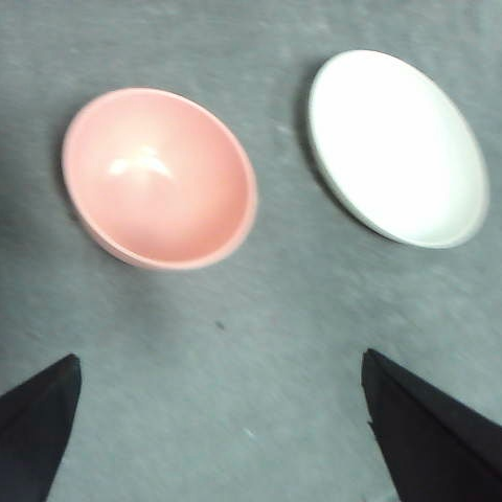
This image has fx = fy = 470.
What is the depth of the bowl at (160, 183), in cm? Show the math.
Physical size ≈ 12.6 cm
Edges: (64, 178), (254, 178)
Size in pixels = 254 - 64 = 190 px
Depth = focal length · physical size / size in pixels = 470 · 12.6 / 190 = 31.2 cm
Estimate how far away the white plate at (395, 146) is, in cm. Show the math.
Physical size ≈ 20.9 cm
Edges: (331, 58), (461, 243)
Size in pixels = √((461 - 331)² + (243 - 58)²) = 226 px
Depth = focal length · physical size / size in pixels = 470 · 20.9 / 226 = 43.5 cm
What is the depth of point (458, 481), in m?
0.080
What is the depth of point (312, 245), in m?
0.396
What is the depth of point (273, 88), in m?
0.435
